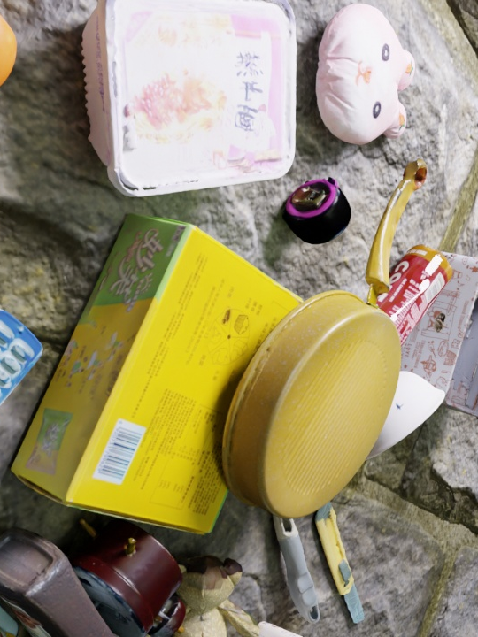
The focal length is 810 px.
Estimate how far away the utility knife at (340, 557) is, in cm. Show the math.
Edges: (322, 507), (355, 624)
Physical size across the line of sight ≈ 14.0 cm
Apparent size = sqrt((355 - 322)^2 + (624 - 507)^2) = 122 px
Distance from the camera = focal length * physical size / apparent size = 810 * 14.0 / 122 = 93.0 cm
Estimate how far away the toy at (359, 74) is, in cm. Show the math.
Edges: (363, 3), (363, 145)
Physical size across the line of sight ≈ 13.2 cm
Apparent size = 145 - 3 = 142 px
Distance from the camera = focal length * physical size / apparent size = 810 * 13.2 / 142 = 75.3 cm
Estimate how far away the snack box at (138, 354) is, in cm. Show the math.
Edges: (215, 239), (93, 512)
Physical size across the line of sight ≈ 22.9 cm
Apparent size = sqrt((215 - 93)^2 + (512 - 239)^2) = 299 px
Distance from the camera = focal length * physical size / apparent size = 810 * 22.9 / 299 = 62.0 cm
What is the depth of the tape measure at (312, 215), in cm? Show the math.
Edges: (291, 231), (343, 192)
Physical size across the line of sight ≈ 5.8 cm
Apparent size = sqrt((343 - 291)^2 + (231 - 192)^2) = 65 px
Distance from the camera = focal length * physical size / apparent size = 810 * 5.8 / 65 = 72.3 cm
